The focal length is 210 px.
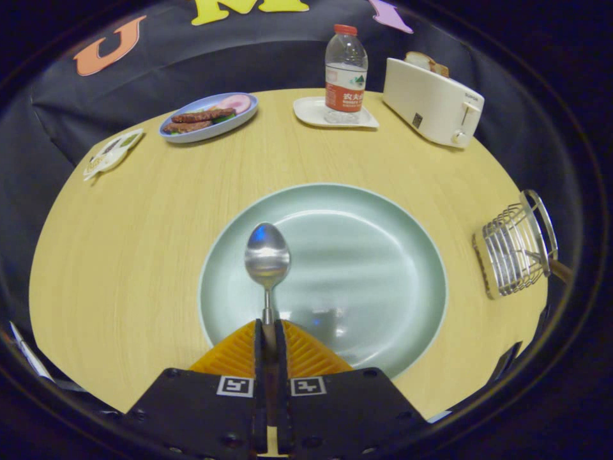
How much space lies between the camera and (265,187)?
23.1 cm

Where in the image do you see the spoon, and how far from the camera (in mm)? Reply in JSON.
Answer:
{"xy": [267, 255], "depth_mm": 166}

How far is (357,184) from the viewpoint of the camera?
9.34 inches

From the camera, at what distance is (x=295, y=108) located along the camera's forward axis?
32.5 cm

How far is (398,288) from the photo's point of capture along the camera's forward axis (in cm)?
16.7

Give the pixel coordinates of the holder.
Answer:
(515, 253)

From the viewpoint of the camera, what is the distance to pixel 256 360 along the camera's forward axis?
0.269 feet

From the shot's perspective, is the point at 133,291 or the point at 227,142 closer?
the point at 133,291

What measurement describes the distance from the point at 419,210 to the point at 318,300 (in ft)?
0.547

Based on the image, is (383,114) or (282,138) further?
(383,114)

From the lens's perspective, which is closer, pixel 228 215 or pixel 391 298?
pixel 391 298

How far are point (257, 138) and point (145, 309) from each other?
31.0 cm

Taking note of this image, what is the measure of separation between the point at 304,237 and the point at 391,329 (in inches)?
4.96

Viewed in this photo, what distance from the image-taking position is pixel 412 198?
0.753ft

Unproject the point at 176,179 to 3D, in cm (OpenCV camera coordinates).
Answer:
(-18.1, -8.6, 24.2)

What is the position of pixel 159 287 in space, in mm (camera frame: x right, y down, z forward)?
(-146, 68, 161)

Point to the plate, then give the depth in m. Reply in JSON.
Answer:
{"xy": [368, 255], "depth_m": 0.183}

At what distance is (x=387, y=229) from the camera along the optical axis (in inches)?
7.60

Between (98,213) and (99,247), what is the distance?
8.9cm

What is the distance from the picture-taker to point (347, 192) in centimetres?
19.7
